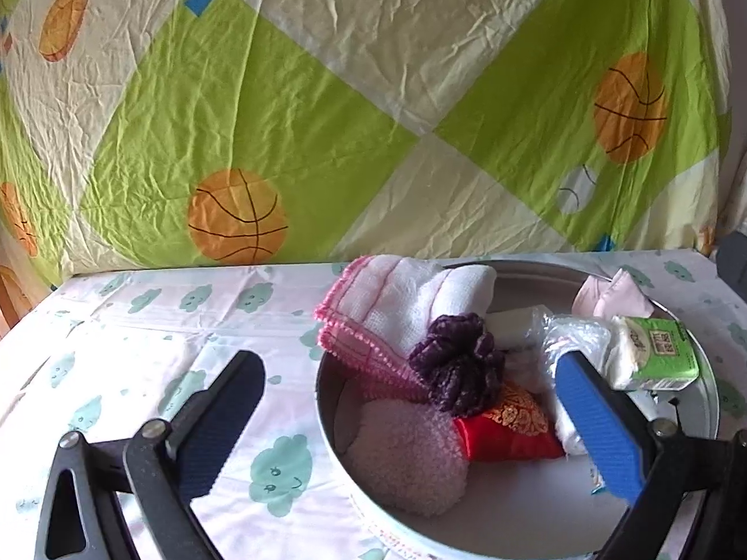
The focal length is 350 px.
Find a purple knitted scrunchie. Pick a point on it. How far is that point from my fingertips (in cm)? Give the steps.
Where the fingertips would meet: at (407, 345), depth ≈ 13.1 cm
Purple knitted scrunchie: at (457, 367), depth ≈ 19.2 cm
Ahead = object depth - fingertip depth = 19.2 - 13.1 = 6.1 cm
Right of the fingertips ≈ 2.9 cm
Down from the fingertips ≈ 3.0 cm
Distance = √(ahead² + right² + down²) = √(6.1² + 2.9² + 3.0²) = 7.4 cm
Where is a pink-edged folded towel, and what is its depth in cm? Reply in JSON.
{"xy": [384, 306], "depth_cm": 23.9}
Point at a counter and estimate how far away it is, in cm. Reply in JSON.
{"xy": [149, 315], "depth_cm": 36.3}
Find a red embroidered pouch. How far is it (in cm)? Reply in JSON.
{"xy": [505, 430], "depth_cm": 17.4}
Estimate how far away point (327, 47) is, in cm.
33.1
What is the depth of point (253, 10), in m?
0.30
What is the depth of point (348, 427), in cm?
19.1
